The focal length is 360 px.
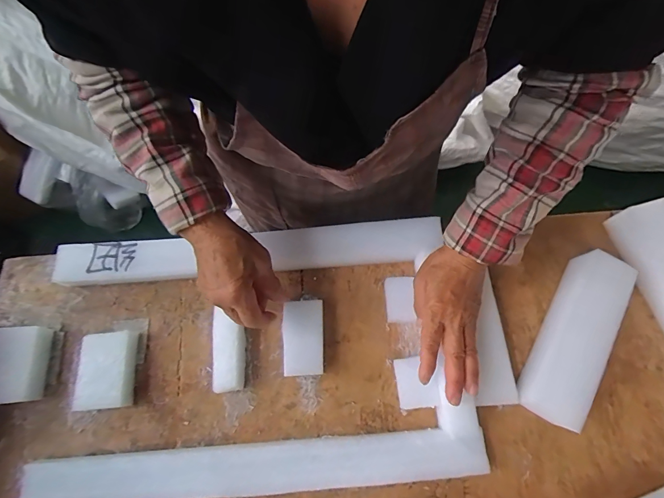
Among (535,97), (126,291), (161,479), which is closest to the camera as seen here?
(535,97)

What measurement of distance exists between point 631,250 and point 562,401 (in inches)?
8.81

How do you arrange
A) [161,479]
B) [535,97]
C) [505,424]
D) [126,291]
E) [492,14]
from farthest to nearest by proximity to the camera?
[126,291] → [505,424] → [161,479] → [535,97] → [492,14]

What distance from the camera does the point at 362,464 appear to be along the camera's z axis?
0.374 meters

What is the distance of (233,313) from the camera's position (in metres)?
0.363

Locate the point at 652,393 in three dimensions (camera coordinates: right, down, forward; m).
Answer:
(0.371, 0.167, 0.414)

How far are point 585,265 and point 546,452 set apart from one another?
0.216m

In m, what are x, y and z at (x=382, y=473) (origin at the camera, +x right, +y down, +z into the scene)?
(0.052, 0.232, 0.368)

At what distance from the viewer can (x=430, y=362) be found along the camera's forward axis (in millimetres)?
372

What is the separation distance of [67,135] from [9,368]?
2.743 ft

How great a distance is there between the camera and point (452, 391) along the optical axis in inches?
14.18

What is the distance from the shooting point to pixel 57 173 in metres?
1.110

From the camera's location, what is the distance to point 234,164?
44.3cm

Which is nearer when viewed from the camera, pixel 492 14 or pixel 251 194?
pixel 492 14

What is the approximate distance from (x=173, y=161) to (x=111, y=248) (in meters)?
0.190

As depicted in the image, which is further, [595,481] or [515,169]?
[595,481]

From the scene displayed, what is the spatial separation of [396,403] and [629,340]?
11.82 inches

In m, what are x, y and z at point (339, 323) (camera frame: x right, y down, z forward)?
(0.009, 0.092, 0.443)

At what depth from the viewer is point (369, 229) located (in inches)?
18.17

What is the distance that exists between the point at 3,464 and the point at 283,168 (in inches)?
17.50

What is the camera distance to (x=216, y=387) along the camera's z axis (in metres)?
0.400

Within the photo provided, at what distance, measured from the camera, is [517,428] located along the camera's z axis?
40.3cm

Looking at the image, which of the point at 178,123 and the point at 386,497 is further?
the point at 386,497
